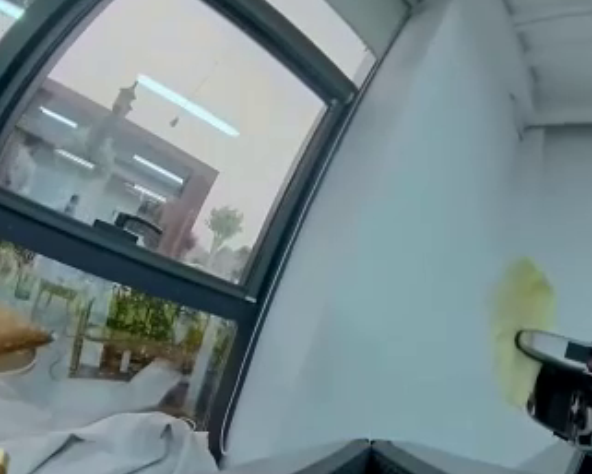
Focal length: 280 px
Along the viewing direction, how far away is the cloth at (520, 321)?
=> 219 mm
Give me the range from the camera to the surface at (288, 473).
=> 66 mm
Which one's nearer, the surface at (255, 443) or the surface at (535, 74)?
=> the surface at (255, 443)
